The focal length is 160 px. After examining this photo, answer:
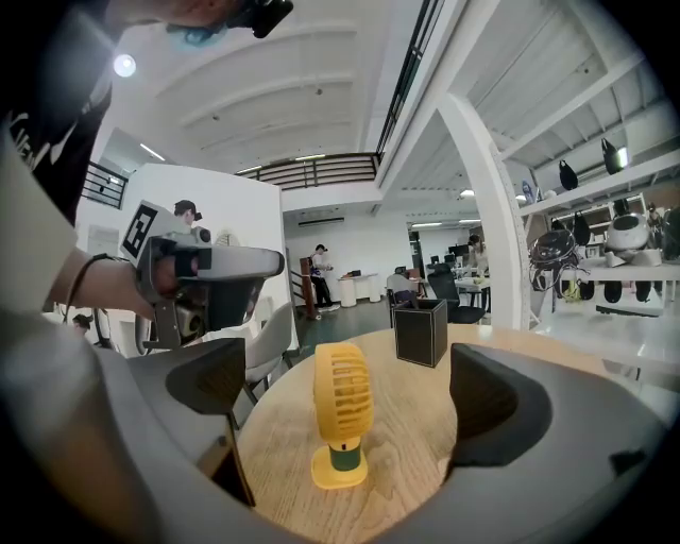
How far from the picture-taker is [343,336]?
7.078ft

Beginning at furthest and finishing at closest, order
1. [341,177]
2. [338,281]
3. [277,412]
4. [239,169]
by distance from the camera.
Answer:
[239,169] → [338,281] → [341,177] → [277,412]

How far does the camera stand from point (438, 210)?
185.28 inches

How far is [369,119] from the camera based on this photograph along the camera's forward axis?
11.122 ft

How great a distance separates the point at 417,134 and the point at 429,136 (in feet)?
0.506

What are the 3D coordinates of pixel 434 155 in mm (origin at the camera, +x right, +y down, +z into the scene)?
(1521, -1819, 2116)

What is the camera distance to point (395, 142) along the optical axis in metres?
1.900

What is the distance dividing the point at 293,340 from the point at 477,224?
739.8 centimetres

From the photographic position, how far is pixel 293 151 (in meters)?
5.490

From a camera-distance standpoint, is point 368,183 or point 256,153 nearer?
point 368,183

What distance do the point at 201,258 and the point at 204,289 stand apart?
3.7 centimetres

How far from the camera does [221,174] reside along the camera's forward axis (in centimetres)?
175.0

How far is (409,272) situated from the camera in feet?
12.489

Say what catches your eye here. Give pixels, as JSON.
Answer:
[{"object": "fan", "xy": [340, 409]}]

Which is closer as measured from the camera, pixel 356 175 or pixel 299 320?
pixel 299 320

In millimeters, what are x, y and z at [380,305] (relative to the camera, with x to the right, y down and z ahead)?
(913, 881, 3569)

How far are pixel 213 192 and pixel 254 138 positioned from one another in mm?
4644

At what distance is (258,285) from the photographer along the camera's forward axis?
166mm
